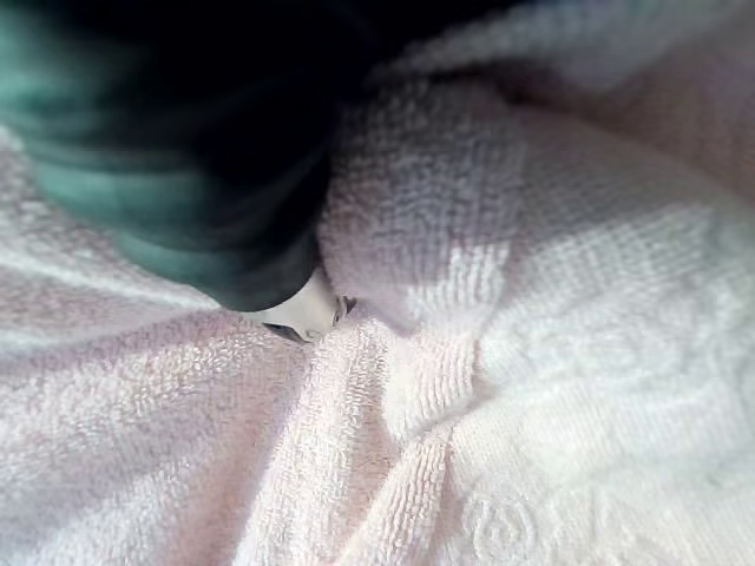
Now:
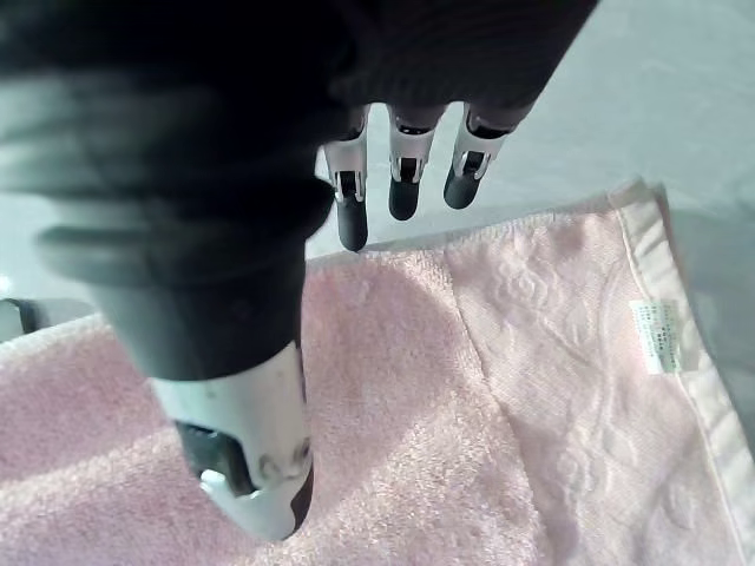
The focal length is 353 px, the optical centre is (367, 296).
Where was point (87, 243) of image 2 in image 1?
moved
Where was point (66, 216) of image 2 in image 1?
moved
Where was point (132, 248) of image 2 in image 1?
moved
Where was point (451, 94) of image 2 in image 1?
on the gripper
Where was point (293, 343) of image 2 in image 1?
on the gripper
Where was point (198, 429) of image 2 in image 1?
on the gripper
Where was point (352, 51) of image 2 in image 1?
on the gripper
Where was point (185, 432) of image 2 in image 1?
on the gripper
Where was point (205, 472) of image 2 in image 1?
on the gripper
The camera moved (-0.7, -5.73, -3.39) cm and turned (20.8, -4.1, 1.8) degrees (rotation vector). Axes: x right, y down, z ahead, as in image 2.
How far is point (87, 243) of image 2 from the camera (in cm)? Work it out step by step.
In image 1: it moved, so can't triangulate
Depth by eye ≈ 4.5 cm
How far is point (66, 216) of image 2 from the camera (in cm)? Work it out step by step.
In image 1: it moved, so can't triangulate
Depth by eye ≈ 4.3 cm
